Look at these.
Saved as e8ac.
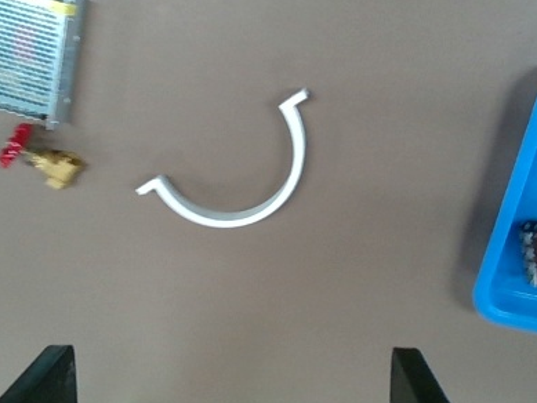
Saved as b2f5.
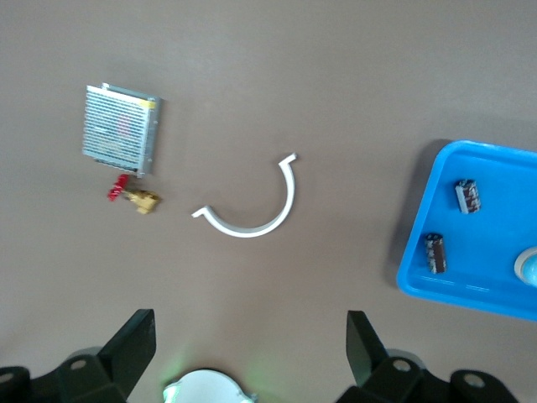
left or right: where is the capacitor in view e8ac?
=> Right.
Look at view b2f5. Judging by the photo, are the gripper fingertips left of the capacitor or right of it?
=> Left.
